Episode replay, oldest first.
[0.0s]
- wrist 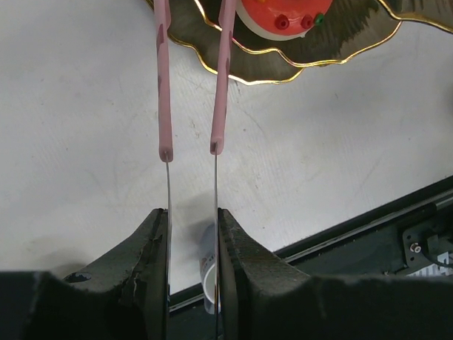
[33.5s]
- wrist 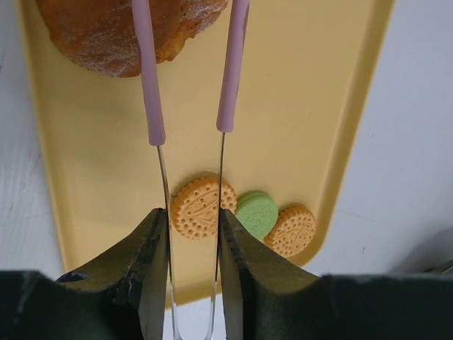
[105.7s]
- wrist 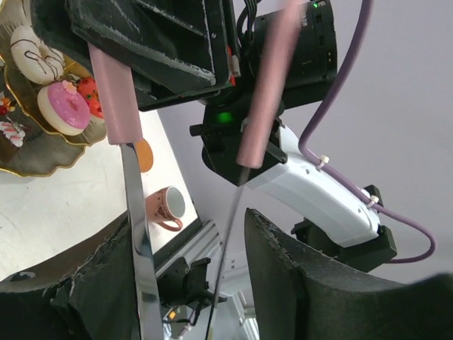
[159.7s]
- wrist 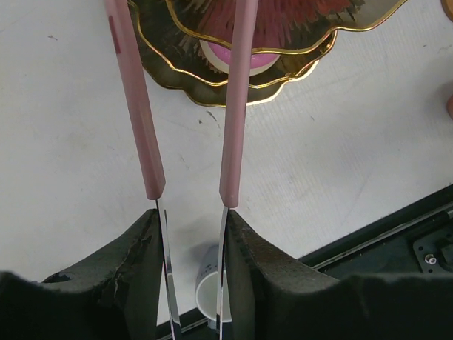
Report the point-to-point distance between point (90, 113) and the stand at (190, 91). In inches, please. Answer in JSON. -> {"answer_in": 5.3}
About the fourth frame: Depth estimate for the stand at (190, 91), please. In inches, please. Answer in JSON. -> {"answer_in": 14.0}
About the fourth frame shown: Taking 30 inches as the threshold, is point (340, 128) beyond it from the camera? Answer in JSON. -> {"answer": false}
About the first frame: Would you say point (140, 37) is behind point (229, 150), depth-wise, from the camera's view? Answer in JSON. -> {"answer": false}
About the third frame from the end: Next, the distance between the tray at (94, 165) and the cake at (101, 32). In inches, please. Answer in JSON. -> {"answer_in": 3.0}
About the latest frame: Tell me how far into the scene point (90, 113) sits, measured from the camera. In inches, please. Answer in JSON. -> {"answer_in": 15.4}
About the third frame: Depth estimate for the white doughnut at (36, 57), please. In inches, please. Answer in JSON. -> {"answer_in": 13.7}
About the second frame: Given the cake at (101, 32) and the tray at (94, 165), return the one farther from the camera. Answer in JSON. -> {"answer": "tray"}
